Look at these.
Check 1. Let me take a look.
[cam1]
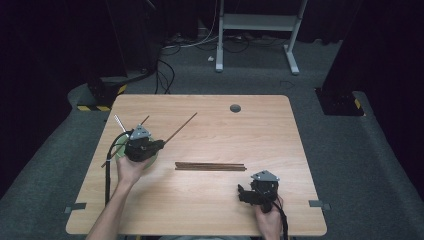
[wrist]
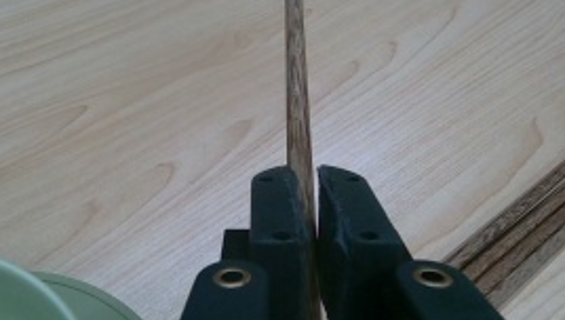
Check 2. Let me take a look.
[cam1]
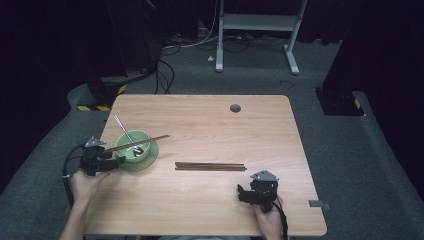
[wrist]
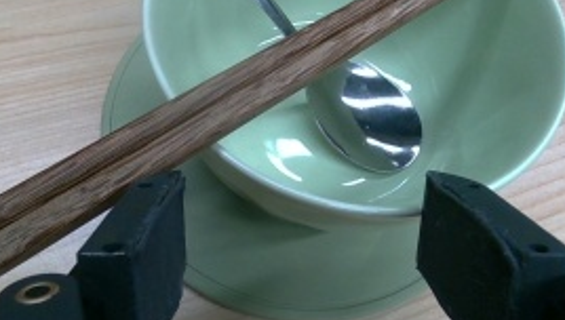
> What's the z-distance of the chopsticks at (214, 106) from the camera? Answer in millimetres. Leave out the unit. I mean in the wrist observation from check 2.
95
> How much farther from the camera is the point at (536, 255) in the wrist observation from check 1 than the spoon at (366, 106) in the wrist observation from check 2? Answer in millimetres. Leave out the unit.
50
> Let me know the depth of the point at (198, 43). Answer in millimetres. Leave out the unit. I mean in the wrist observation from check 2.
160
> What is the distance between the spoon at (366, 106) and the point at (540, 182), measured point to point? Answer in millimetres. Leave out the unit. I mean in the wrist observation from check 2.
92
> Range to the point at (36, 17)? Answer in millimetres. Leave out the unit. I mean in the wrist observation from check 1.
291
